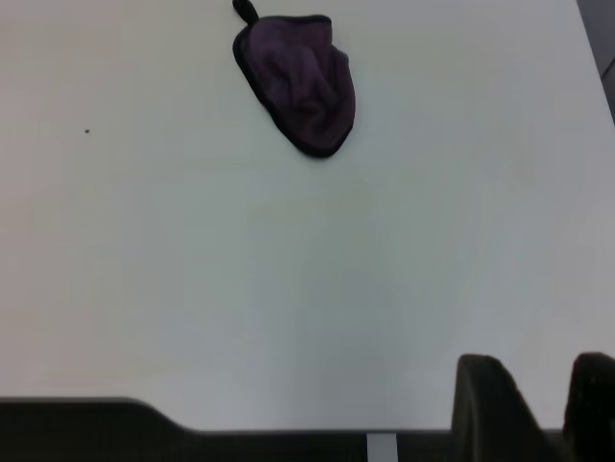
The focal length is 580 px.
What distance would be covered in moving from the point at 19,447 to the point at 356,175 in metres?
0.353

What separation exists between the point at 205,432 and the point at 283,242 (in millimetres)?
169

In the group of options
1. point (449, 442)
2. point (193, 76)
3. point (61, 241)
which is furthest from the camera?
point (193, 76)

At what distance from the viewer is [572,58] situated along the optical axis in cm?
63.3

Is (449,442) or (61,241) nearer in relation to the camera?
(449,442)

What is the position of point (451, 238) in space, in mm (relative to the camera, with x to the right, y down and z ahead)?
(129, 7, 528)

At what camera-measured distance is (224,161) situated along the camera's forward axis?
54.8 centimetres

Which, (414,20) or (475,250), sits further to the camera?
(414,20)

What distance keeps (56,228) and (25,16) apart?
0.253 meters

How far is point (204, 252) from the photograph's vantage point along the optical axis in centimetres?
50.6

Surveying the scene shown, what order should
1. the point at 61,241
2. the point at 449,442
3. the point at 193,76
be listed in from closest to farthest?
the point at 449,442, the point at 61,241, the point at 193,76

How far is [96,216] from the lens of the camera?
0.515 metres

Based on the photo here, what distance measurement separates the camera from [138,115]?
56.5 centimetres

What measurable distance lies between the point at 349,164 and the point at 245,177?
0.326ft

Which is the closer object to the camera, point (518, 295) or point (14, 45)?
point (518, 295)

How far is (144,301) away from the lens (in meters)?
0.483

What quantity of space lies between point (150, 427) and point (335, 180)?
0.264m

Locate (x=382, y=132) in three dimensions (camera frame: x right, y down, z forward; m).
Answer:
(0.073, -0.096, 0.575)

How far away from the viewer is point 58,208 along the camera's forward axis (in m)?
0.515

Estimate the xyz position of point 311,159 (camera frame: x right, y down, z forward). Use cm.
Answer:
(0.4, -6.8, 55.6)

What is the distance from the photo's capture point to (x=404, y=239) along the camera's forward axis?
525 millimetres

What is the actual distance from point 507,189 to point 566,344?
0.493 ft

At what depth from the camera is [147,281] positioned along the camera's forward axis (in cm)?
49.1
